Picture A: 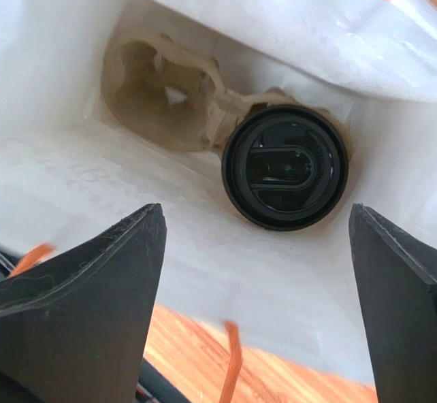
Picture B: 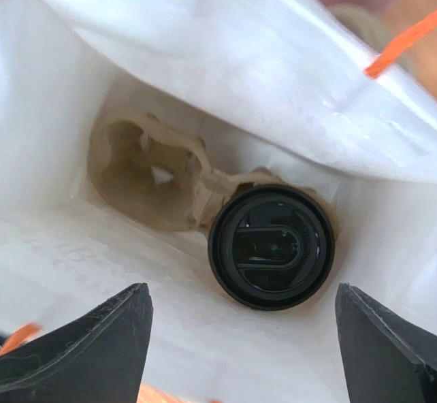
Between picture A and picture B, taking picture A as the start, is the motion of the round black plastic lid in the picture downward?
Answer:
yes
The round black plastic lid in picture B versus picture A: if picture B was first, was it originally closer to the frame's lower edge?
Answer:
yes
